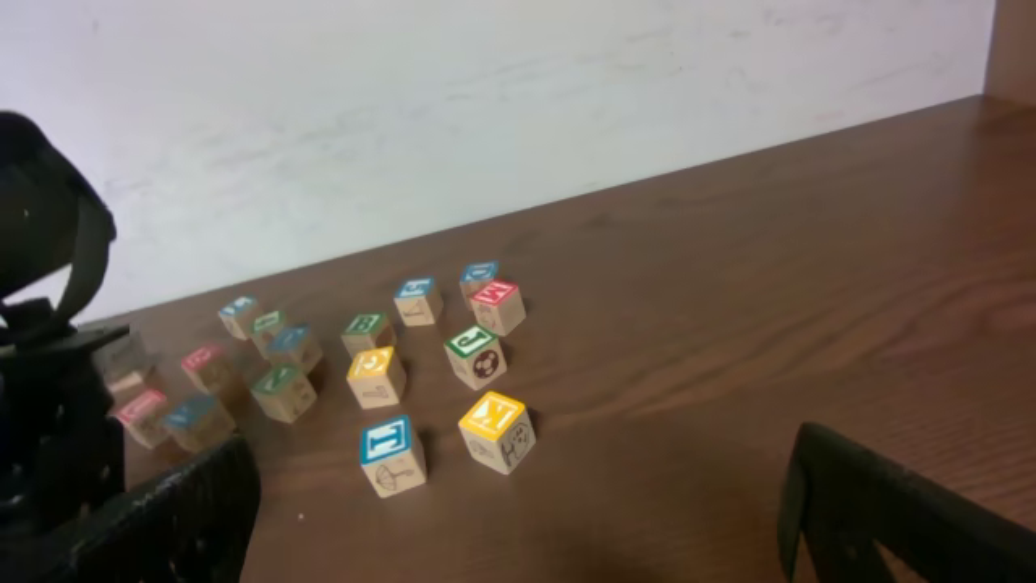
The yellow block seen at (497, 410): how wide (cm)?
2.8 cm
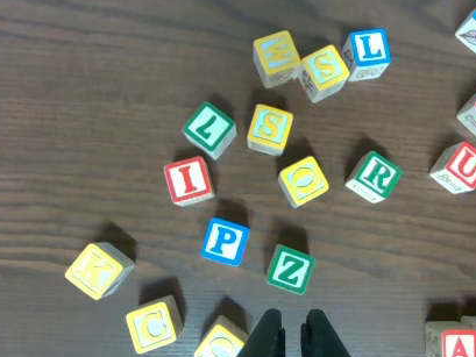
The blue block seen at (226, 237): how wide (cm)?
3.1 cm
